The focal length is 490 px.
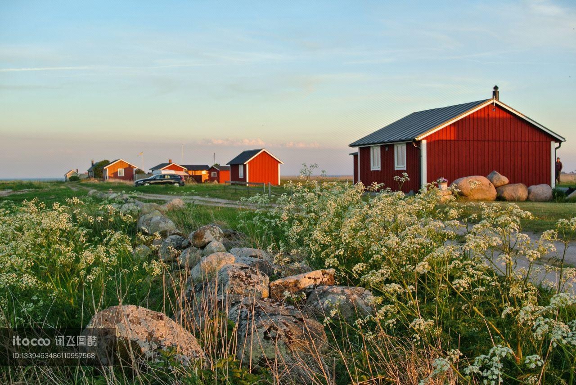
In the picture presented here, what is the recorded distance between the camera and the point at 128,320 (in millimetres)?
4695

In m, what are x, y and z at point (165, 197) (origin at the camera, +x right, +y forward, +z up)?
(-6.38, 25.73, -0.25)

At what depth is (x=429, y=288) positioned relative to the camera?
5.01m

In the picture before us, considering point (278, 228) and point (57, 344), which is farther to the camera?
point (278, 228)

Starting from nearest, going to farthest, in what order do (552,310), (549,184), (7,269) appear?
(552,310), (7,269), (549,184)

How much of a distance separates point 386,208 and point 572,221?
2223 mm

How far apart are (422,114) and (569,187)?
854 centimetres

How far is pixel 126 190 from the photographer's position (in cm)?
3406

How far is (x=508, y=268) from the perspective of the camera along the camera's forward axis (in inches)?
197

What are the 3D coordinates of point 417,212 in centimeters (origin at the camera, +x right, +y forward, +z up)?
(179, 684, -27)

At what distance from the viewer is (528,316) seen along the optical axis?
3.62 meters

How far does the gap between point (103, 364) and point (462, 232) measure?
23.5ft

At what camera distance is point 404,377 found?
3889 millimetres

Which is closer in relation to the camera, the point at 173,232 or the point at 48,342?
the point at 48,342

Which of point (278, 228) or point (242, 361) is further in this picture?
point (278, 228)

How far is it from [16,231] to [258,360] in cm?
439

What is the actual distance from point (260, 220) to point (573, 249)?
569cm

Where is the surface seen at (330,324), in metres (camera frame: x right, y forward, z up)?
(0.48, 5.61, -1.49)

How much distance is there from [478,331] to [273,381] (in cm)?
182

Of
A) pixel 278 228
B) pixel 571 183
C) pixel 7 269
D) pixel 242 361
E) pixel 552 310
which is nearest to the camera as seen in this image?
pixel 552 310

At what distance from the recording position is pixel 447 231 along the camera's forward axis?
557cm

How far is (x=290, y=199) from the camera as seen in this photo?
9172 millimetres

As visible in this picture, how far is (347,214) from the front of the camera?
275 inches
